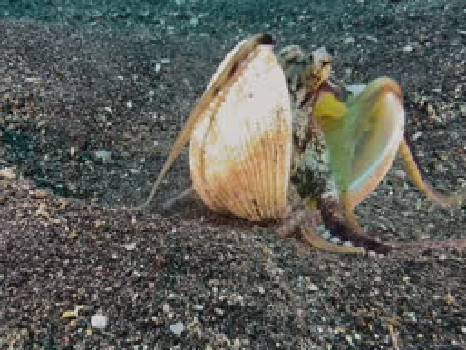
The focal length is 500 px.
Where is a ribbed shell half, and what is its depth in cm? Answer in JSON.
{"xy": [240, 136], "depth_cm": 19.5}
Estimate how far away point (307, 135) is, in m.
0.212
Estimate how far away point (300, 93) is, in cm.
20.6
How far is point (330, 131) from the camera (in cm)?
21.3
